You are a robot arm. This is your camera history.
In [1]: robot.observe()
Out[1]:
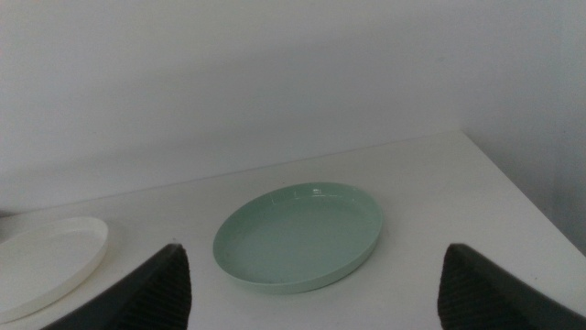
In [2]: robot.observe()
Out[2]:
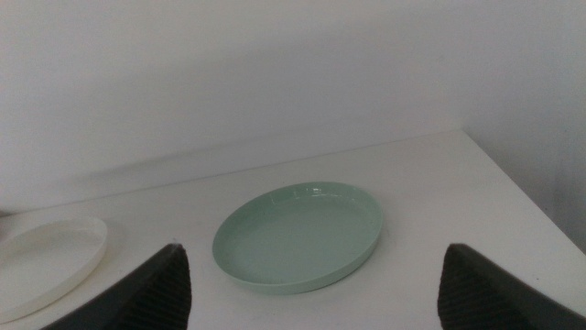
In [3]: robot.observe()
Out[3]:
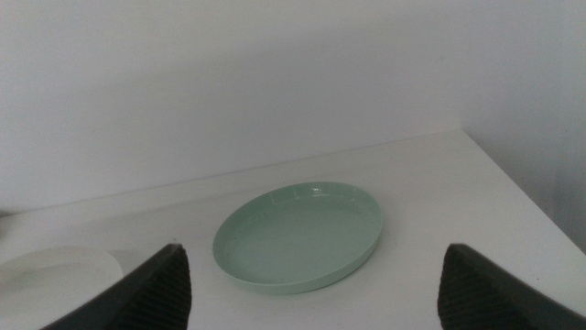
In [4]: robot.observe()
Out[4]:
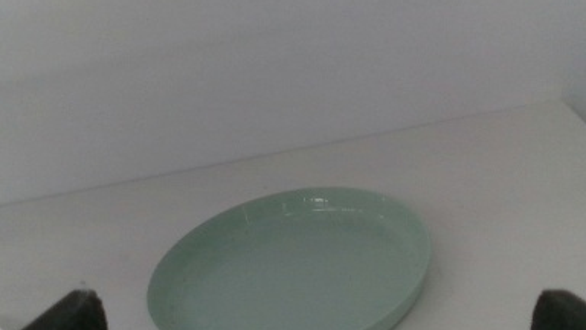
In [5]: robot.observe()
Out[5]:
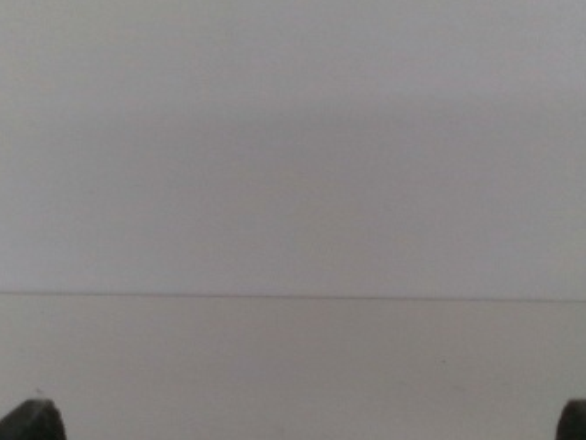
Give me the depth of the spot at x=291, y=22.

21 in

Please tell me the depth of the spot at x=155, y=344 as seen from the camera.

25 in

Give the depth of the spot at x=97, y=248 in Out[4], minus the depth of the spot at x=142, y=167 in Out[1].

-4 in

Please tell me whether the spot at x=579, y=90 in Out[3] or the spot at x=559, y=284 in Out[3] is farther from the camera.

The spot at x=579, y=90 in Out[3]

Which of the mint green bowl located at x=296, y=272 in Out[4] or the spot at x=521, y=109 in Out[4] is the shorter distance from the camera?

The mint green bowl located at x=296, y=272 in Out[4]

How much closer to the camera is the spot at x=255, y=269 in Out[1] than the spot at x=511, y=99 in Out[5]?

5 in

